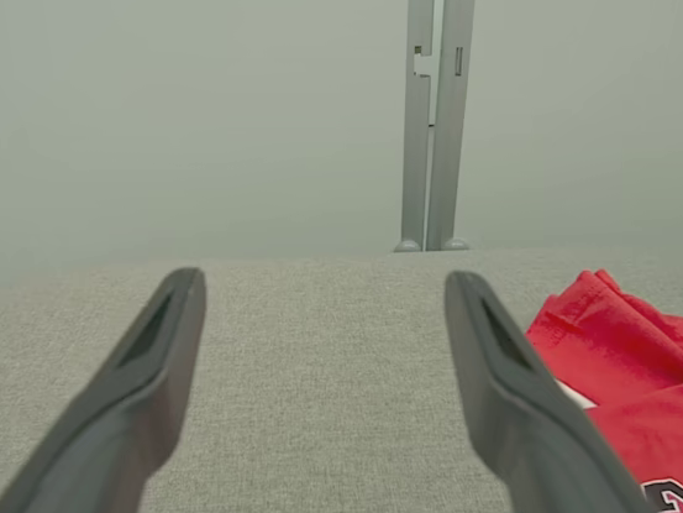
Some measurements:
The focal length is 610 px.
Let me check the distance from the spot at pixel (290, 308) to the spot at pixel (356, 245). In cm, please. 43.1 centimetres
Depth estimate for the spot at pixel (89, 346), please. In cm, please. 39.5 centimetres
Compared with the spot at pixel (563, 297), is the spot at pixel (159, 37) farther from the camera? Write 1 for yes and 0 for no. 1
the camera and the spot at pixel (0, 24) more than 200 centimetres apart? Write 1 for yes and 0 for no. 0
Depth to the spot at pixel (356, 245), please. In cm, please. 85.8 centimetres
hey which is further back, the spot at pixel (290, 308) or the spot at pixel (355, 161) the spot at pixel (355, 161)
